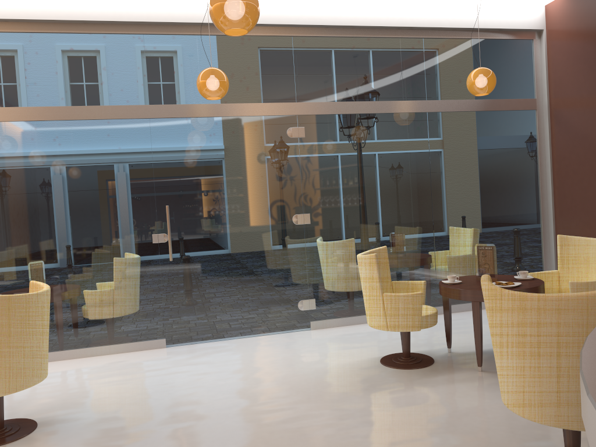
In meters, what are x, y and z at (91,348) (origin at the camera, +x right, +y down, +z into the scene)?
(-2.19, 1.33, 5.46)

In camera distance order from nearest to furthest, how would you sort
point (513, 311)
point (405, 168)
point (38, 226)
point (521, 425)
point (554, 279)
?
point (513, 311) → point (521, 425) → point (554, 279) → point (38, 226) → point (405, 168)

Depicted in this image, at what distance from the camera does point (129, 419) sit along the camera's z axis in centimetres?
372

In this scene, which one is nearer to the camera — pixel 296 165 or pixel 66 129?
pixel 66 129

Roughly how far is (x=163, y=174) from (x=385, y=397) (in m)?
3.31

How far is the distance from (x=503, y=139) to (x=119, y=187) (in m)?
4.68

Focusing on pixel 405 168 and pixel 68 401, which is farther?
pixel 405 168

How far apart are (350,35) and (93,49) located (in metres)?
2.86

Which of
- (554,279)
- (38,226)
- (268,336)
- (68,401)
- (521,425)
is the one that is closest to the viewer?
(521,425)

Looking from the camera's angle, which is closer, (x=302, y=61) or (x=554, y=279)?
(x=554, y=279)

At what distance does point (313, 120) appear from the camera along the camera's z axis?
5.98 meters

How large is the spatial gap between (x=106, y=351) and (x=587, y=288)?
469 cm

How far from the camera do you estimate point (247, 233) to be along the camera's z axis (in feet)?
19.1

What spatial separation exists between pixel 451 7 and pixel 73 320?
565 centimetres

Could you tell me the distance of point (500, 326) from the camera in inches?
102

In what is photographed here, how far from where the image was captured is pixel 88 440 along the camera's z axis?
11.2ft

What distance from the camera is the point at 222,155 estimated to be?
575 centimetres

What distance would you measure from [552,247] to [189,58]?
16.6 feet

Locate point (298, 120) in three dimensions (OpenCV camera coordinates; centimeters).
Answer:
(1, -119, 594)

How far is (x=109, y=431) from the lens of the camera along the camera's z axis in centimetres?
353

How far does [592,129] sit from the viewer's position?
19.6ft

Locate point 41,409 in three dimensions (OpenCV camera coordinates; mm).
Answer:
(-2001, 1452, 4029)

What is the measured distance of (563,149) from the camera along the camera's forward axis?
6.42 metres
